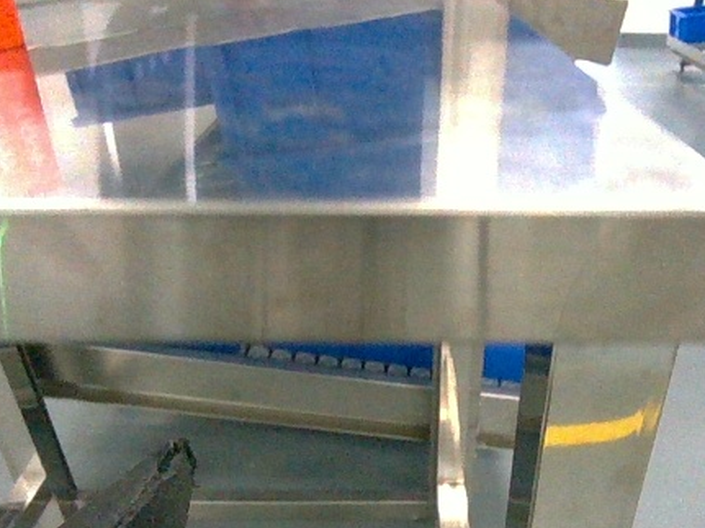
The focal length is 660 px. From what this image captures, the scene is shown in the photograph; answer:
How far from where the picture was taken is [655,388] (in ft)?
0.637

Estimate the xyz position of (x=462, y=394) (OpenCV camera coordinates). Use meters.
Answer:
(0.140, 0.167, 0.816)

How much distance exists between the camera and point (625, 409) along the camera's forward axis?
19.7 centimetres

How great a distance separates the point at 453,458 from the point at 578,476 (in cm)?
67.7

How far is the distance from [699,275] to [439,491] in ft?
2.480

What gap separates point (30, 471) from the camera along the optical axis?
35.77 inches

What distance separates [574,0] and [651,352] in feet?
2.073

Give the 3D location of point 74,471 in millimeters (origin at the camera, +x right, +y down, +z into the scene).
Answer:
(-505, 379, 1191)

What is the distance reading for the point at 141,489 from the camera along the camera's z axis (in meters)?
0.086

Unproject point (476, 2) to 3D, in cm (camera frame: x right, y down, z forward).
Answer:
(11.5, -24.1, 61.3)

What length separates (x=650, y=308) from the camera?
0.581 ft

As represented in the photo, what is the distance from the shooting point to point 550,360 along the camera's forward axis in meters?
0.194

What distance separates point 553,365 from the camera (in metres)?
0.194

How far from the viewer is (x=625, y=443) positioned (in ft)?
0.664

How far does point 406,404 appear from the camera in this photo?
967 millimetres
